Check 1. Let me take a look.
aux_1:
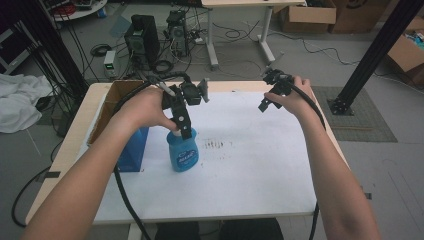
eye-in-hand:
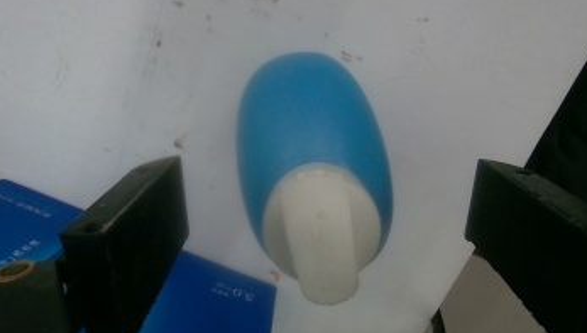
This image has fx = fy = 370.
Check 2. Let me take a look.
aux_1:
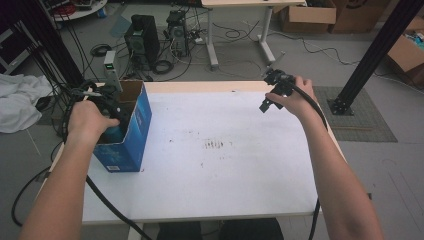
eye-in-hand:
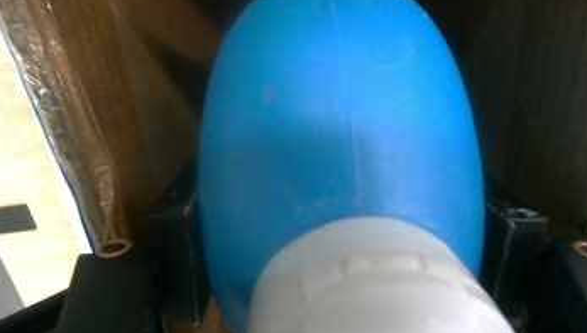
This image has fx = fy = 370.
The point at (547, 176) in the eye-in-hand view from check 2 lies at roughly 0.069 meters from the camera.
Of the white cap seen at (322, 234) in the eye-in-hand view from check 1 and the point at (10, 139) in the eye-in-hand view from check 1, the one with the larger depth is the point at (10, 139) in the eye-in-hand view from check 1.
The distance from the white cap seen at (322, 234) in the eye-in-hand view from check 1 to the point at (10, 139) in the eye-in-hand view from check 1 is 0.307 meters.
